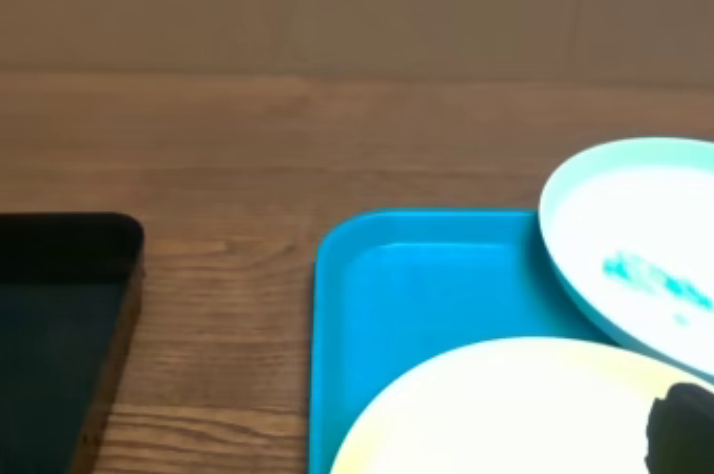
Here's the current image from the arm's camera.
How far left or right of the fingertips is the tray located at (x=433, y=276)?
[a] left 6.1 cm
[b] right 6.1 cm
b
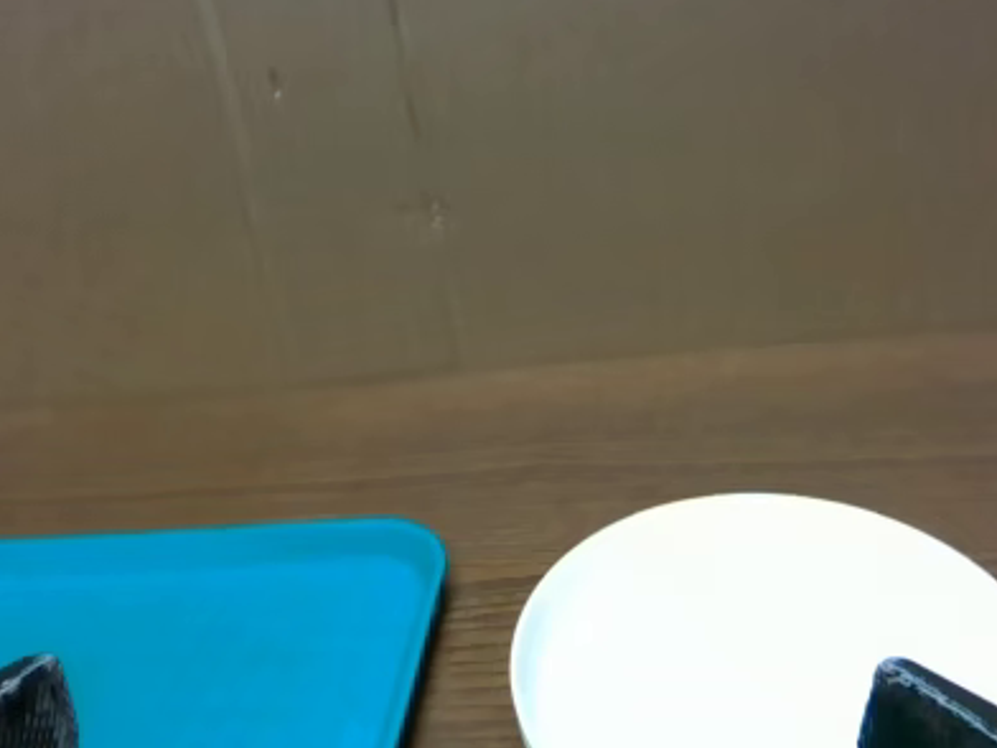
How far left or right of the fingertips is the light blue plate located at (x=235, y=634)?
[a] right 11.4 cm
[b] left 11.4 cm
b
